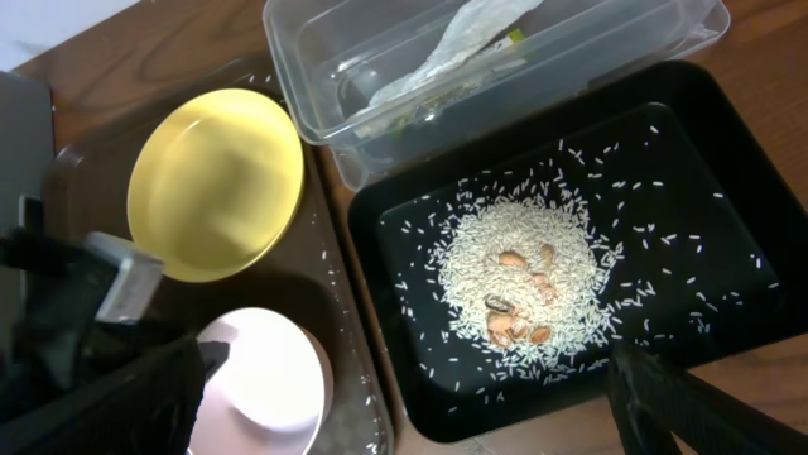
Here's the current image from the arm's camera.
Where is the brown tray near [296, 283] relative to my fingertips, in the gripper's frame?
left by 0.090 metres, down by 0.119 metres and forward by 0.225 metres

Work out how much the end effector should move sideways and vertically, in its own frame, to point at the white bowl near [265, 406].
left by 0.110 metres and down by 0.199 metres

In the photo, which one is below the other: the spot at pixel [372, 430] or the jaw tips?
the spot at pixel [372, 430]

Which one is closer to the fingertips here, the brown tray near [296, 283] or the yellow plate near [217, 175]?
the brown tray

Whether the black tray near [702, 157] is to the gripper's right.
yes

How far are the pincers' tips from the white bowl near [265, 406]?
around 0.282 metres

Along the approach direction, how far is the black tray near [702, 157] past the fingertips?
around 0.217 metres

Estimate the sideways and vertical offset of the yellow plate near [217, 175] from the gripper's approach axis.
left by 0.177 metres and down by 0.047 metres

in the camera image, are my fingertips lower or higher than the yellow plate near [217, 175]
lower

